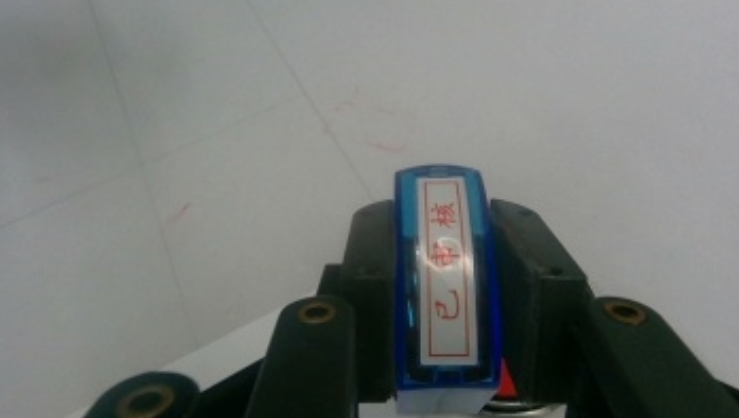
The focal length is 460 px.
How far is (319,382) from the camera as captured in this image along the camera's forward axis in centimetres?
5.6

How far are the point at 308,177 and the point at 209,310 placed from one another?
0.244 feet

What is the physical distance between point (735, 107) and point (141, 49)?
0.331m

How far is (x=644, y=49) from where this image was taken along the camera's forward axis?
239 mm

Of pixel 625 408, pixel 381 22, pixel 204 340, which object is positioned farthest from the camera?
pixel 381 22

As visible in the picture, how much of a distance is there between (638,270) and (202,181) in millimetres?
200

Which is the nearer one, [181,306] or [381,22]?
[181,306]

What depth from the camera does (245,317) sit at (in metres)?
0.190

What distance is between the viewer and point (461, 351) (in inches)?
3.09

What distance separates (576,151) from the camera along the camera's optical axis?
210mm

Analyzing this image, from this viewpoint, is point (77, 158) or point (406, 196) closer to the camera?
point (406, 196)

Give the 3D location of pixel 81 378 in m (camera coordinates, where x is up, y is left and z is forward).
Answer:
(-0.067, 0.112, 0.187)

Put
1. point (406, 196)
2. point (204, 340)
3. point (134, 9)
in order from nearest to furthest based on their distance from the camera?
1. point (406, 196)
2. point (204, 340)
3. point (134, 9)

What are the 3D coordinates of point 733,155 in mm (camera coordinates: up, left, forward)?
(24, -165, 197)

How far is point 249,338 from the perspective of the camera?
185 mm

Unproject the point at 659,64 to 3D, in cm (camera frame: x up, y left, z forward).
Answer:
(7.6, -15.2, 23.2)

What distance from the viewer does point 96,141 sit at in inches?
10.10

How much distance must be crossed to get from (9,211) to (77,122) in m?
0.059

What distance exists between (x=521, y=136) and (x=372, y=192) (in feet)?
0.252

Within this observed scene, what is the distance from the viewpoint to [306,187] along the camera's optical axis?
0.723 ft

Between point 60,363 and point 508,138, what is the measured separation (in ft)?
0.707

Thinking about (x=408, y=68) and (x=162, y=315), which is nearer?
(x=162, y=315)

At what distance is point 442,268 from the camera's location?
0.084m
